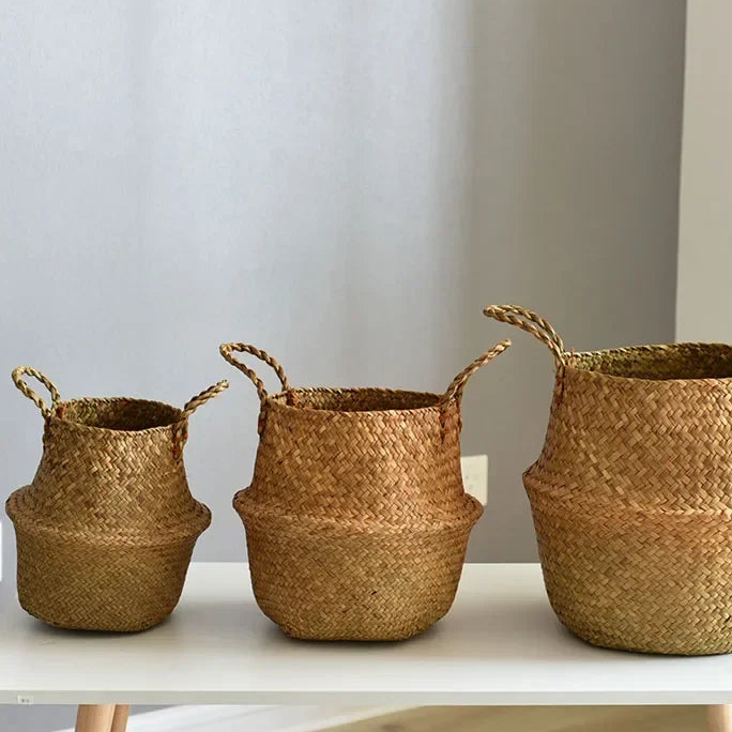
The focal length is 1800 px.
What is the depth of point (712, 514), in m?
1.923
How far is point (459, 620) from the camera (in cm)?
211.2
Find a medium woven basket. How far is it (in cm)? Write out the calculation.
Pixel: (355, 506)
Edges: (355, 391), (357, 639)
Apparent span = √((357 - 355)² + (639 - 391)²) = 248 px
True span ≈ 27.3 cm
Depth = focal length · true span / apparent span = 1800 · 27.3 / 248 = 198.1 cm
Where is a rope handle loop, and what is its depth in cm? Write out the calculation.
Pixel: (531, 328)
Edges: (488, 306), (566, 354)
Apparent span = √((566 - 488)² + (354 - 306)²) = 92 px
True span ≈ 10.3 cm
Depth = focal length · true span / apparent span = 1800 · 10.3 / 92 = 201.5 cm
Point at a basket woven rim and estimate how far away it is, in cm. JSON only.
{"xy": [658, 512], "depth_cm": 192.4}
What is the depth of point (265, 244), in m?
2.878
